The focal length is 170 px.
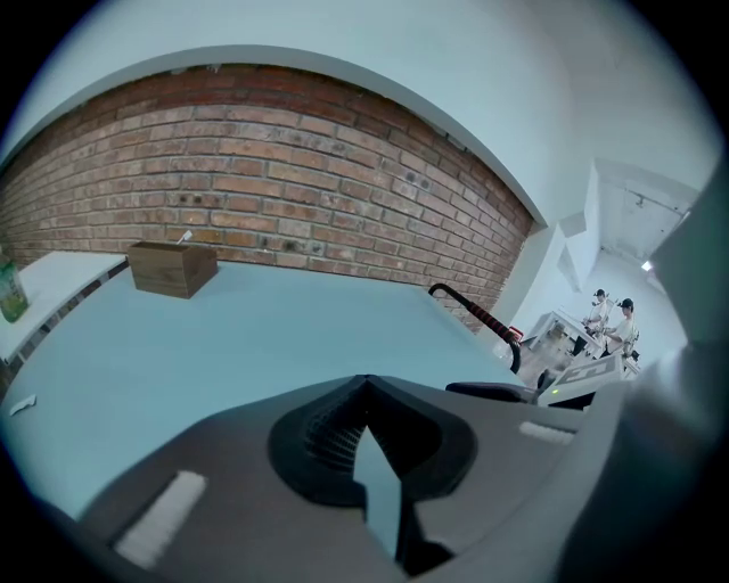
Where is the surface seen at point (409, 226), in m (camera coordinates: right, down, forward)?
(0.187, -0.265, 0.661)

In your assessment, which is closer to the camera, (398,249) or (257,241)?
(257,241)

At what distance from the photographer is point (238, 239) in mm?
489

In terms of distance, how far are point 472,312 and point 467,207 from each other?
51.4 centimetres

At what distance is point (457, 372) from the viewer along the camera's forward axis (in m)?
0.34

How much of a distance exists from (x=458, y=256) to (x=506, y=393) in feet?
2.64

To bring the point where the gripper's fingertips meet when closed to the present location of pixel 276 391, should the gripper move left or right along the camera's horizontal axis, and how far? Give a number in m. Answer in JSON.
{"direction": "left", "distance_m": 0.137}

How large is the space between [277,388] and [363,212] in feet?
1.89

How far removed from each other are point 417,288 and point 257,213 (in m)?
0.71

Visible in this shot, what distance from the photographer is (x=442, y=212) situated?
67.4 cm

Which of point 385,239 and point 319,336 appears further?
point 385,239

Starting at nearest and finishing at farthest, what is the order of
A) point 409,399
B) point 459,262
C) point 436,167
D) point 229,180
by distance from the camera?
1. point 409,399
2. point 229,180
3. point 436,167
4. point 459,262

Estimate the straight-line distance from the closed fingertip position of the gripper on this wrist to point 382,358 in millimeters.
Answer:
246

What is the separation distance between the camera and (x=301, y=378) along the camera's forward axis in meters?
0.25

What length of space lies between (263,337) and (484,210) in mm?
1061

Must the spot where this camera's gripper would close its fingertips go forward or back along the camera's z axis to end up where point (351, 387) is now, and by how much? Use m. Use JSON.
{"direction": "back", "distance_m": 0.020}

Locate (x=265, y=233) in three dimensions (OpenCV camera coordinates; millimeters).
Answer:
(-327, -191, 514)

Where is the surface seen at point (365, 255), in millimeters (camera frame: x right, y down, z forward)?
(5, -139, 664)

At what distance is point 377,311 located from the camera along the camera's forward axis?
50.0 cm

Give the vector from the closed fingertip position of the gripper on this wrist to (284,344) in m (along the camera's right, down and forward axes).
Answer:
(-0.158, 0.048, 0.189)

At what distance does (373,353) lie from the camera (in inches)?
13.52

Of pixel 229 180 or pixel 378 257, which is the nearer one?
pixel 229 180

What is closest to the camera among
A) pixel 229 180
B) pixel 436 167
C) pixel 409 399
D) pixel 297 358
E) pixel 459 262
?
pixel 409 399

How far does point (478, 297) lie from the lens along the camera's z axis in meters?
1.06

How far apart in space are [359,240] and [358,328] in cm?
35.8

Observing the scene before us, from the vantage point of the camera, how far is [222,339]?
255 millimetres

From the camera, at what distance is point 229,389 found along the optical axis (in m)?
0.19
